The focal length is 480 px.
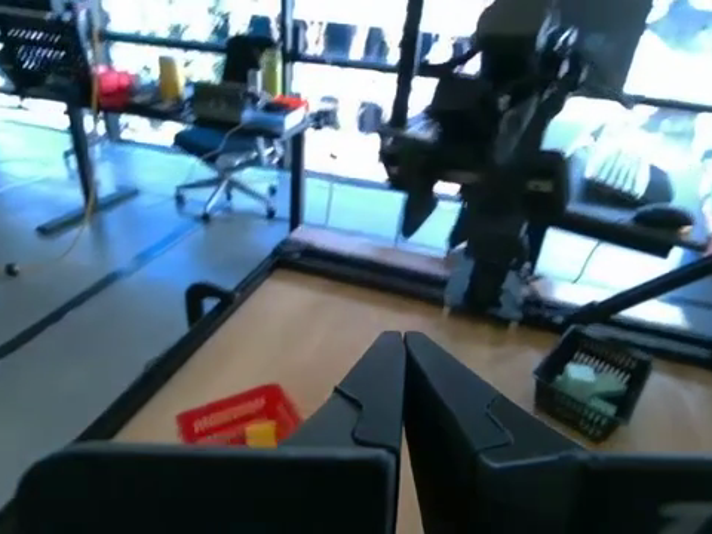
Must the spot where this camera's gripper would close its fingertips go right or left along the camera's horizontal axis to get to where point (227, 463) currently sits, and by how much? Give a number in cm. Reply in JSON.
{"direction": "left", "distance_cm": 1.9}

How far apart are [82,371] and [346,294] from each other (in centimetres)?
151.4

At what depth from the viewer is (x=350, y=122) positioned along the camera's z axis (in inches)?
134.91

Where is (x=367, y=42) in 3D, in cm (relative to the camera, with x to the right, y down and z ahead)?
(7.3, -150.3, 320.8)

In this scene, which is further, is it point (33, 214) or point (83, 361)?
point (33, 214)

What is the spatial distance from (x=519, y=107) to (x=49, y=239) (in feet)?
9.708

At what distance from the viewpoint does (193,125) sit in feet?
7.175

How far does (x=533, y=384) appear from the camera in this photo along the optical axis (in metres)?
0.648

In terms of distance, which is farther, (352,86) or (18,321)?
(352,86)

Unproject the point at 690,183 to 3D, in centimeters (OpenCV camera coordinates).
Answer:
(86.1, -21.6, 122.9)

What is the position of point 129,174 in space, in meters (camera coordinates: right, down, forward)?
(-1.747, -0.715, 3.676)

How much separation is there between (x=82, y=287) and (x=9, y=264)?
1.564 ft

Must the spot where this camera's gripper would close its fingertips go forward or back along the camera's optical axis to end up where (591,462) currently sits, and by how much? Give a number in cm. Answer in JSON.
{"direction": "back", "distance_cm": 7.4}

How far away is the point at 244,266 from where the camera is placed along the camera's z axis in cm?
263.5

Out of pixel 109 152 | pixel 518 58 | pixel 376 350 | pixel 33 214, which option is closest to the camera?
pixel 376 350

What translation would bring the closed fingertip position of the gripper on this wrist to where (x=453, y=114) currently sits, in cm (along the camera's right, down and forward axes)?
(8.5, -16.8, 35.7)

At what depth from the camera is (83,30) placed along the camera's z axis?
210.2 cm

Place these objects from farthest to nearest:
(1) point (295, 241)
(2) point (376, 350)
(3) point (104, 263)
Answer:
(3) point (104, 263), (1) point (295, 241), (2) point (376, 350)

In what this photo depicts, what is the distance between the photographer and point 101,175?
362.3 cm

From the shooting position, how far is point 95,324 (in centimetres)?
210.0

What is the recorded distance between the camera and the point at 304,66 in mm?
3369

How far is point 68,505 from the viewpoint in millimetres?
36

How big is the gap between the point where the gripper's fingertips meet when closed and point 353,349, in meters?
0.586

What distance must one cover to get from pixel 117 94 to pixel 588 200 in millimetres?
2203

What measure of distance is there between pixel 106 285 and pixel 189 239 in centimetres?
60.4

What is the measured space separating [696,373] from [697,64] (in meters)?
2.953

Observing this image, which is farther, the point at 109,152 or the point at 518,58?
the point at 109,152
